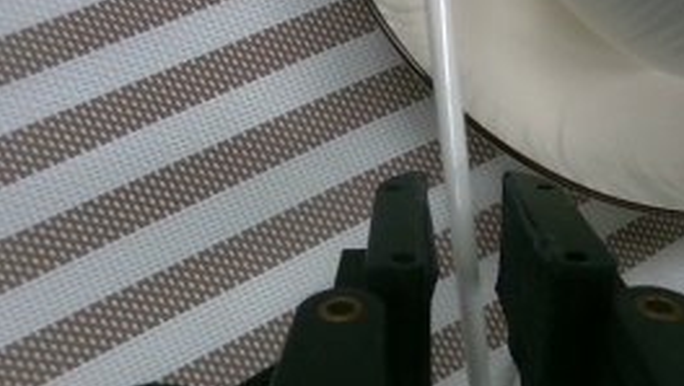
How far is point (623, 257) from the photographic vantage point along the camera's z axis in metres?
0.148

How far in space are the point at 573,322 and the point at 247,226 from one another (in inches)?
3.56

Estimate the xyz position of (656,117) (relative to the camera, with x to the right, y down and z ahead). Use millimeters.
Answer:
(88, -21, 145)

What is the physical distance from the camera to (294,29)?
15.0 centimetres

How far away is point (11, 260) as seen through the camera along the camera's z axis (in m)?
0.141

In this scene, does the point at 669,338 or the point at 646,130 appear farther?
the point at 646,130

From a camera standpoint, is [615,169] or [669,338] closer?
[669,338]

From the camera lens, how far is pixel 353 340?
6.5 centimetres

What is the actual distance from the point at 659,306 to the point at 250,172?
0.336 ft

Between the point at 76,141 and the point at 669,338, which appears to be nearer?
the point at 669,338

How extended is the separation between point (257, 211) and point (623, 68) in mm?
108

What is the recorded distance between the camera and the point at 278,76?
0.149 meters

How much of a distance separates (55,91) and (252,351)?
0.079 meters

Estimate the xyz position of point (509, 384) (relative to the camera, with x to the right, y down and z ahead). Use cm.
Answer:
(4.3, 5.0, 14.2)

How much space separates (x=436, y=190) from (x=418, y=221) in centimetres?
6.4

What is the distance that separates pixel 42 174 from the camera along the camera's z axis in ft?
0.470

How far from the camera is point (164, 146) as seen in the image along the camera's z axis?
145 mm

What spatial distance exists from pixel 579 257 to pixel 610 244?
86 millimetres

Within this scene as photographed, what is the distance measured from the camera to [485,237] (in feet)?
0.472

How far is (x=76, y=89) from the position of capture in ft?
0.478

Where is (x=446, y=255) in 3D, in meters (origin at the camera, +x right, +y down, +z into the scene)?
(0.027, 0.016, 0.141)
